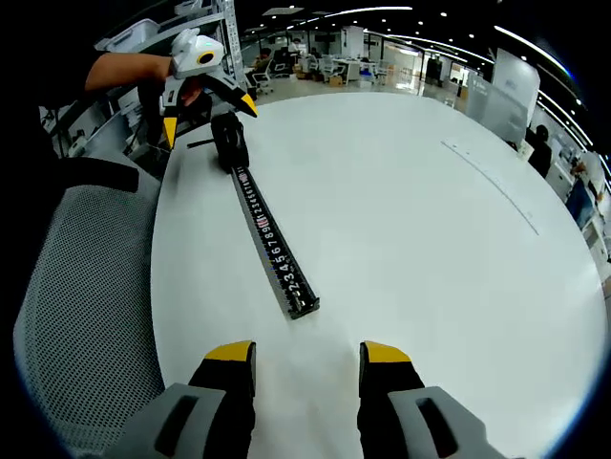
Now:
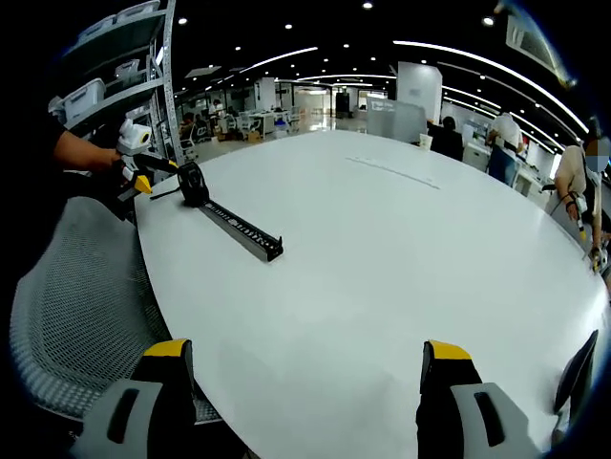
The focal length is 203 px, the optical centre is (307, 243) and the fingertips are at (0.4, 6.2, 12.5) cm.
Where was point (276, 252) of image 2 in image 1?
[308, 310]
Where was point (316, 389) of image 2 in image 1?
out of view
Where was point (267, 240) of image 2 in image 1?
[300, 286]
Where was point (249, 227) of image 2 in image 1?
[281, 243]
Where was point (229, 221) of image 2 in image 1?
[258, 219]
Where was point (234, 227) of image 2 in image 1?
[261, 235]
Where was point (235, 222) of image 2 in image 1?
[265, 224]
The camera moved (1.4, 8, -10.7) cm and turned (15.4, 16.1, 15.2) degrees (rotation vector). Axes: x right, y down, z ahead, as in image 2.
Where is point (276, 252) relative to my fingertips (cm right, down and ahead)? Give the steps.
Same point in image 1: (308, 310)
Lens distortion: small
With the camera's turn undone = (308, 310) rotated by (-15.4, -16.1, -15.2) degrees = (275, 386)
Parallax in y = 386 - 252 = 134 px
Pixels from centre = 386 - 243 = 143 px
Depth = (focal length * move down - pixels from centre * move ahead) / parallax = (203 * 8 - 143 * (-10.7)) / 134 = (1624 - (-1530.1)) / 134 = 3154.1 / 134 = 23.5 cm
Right of the camera = (x - centre x) * depth / focal length = (276 - 307) * 23.5 / 203 = -3.6 cm
Down from the camera = (y - centre y) * depth / focal length = (252 - 243) * 23.5 / 203 = 1.0 cm
Offset = (right, down, depth) - fingertips = (-3.6, 1.0, 23.5) - (0.4, 6.2, 12.5) = (-4.0, -5.2, 11.0) cm
Would closing now pinch that exact spot? no
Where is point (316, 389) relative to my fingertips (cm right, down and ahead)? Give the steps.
Same point in image 1: out of view, so can't triangulate
Depth ~ 13.2 cm
Right of the camera ~ 0.7 cm
Down from the camera ~ 11.8 cm
Offset = (right, down, depth) - fingertips = (0.7, 11.8, 13.2) - (0.4, 6.2, 12.5) = (0.3, 5.6, 0.7) cm
Would closing now pinch that exact spot? no
